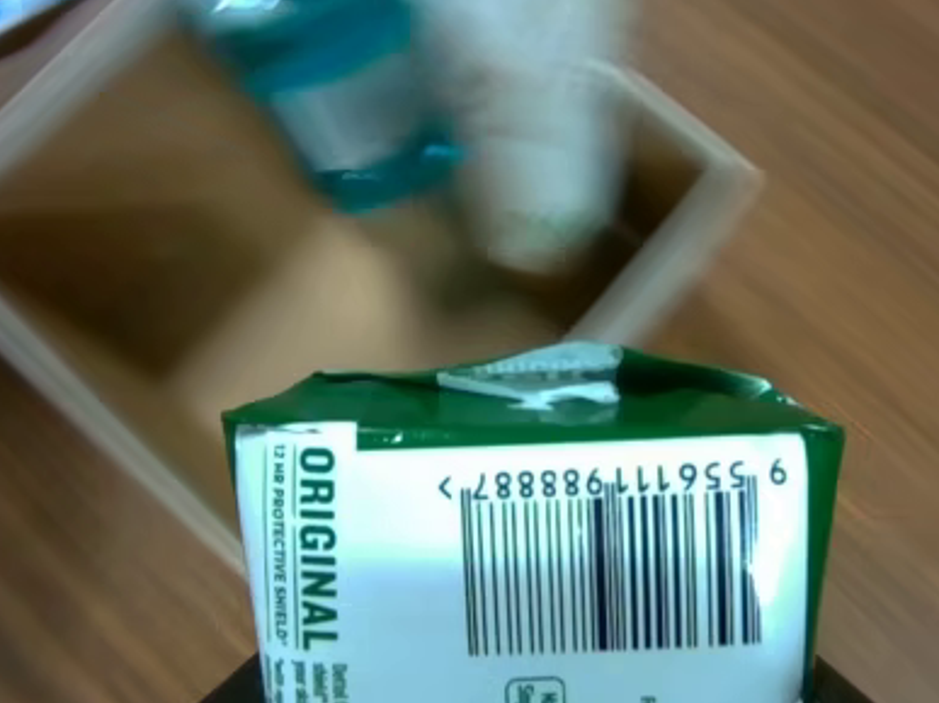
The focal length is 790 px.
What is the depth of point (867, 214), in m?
0.35
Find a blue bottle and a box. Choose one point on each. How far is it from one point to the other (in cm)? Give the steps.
Blue bottle: at (299, 8), depth ≈ 21.7 cm
Box: at (120, 231), depth ≈ 31.1 cm
Difference across the image ≈ 11.2 cm
Depth difference = 31.1 - 21.7 = 9.4 cm
Straight-line distance = sqrt(difference across the image^2 + depth difference^2) = sqrt(11.2^2 + 9.4^2) = 14.6 cm
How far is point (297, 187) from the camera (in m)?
0.35
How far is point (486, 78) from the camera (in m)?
0.36
